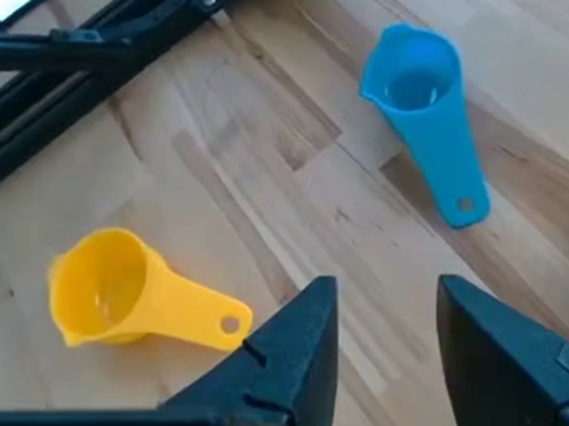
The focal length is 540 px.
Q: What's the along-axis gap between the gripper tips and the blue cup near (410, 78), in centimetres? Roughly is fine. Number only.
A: 28
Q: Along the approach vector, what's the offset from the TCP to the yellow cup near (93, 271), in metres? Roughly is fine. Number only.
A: 0.22
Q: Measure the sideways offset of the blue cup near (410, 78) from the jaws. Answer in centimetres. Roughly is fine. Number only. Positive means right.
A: +4
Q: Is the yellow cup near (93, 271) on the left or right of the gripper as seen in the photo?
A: left
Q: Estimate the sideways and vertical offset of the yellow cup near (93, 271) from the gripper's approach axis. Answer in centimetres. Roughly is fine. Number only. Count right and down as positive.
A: [-18, +11]
